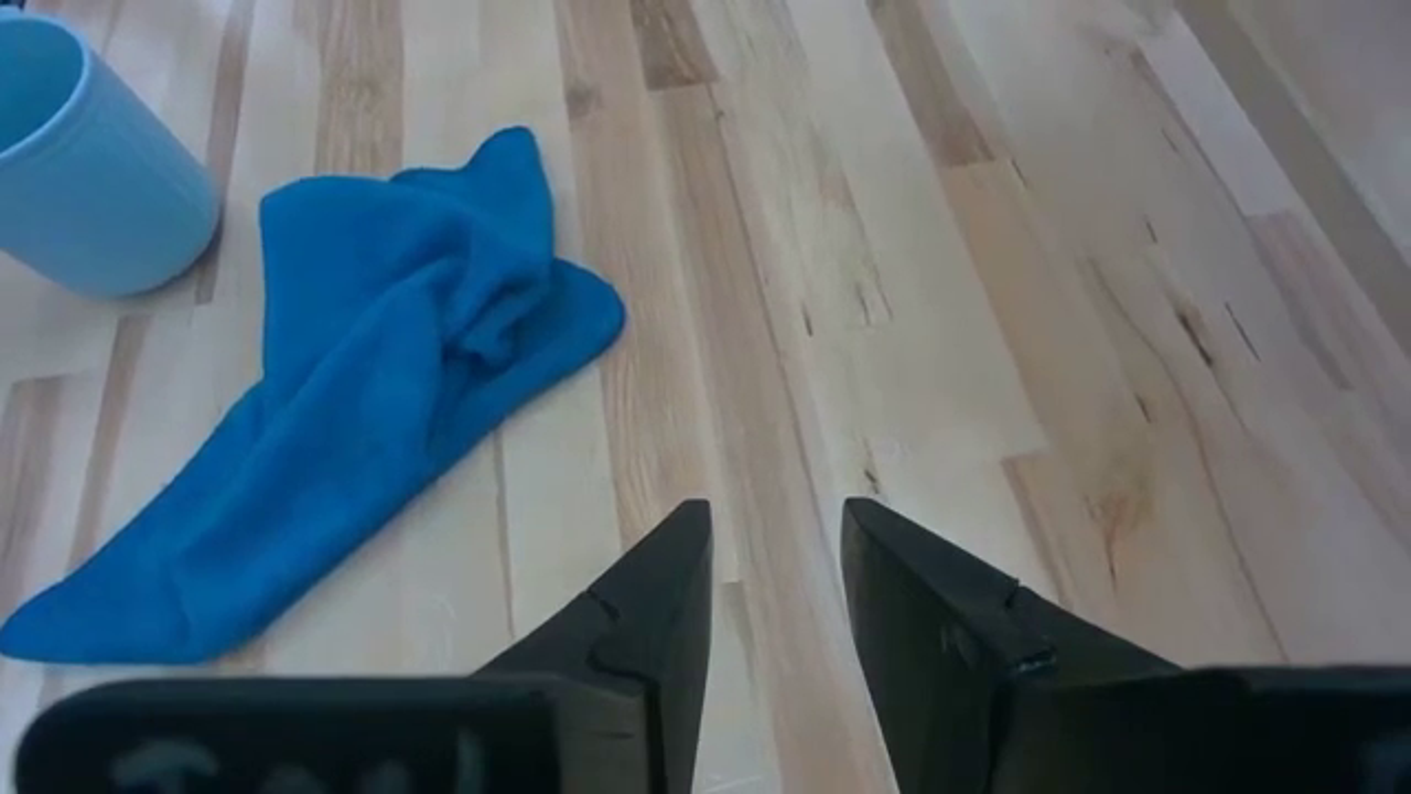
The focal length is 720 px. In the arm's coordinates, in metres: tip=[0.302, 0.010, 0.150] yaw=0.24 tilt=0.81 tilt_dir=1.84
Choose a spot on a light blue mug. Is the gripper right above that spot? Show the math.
Light blue mug: at (111, 206)
Where the gripper would land: (752, 652)
Error right in the image ~ -0.262 m
Error up in the image ~ 0.170 m
Image right, in the arm's axes = (cos(yaw), sin(yaw)) = (cos(0.24), sin(0.24)) = (0.971, 0.238)
Image up, in the arm's axes = (-sin(yaw), cos(yaw)) = (-0.238, 0.971)
Move = error right * image right + error up * image up = -0.262 * (0.971, 0.238) + 0.170 * (-0.238, 0.971) = (-0.295, 0.103) m
New position = tip + move = (0.302, 0.010) + (-0.295, 0.103) = (0.007, 0.113) m
Length of the move = sqrt((-0.295)**2 + 0.103**2) = 0.312 m
Lined up (within 0.02 m)? 0.312 >= 0.02, so no
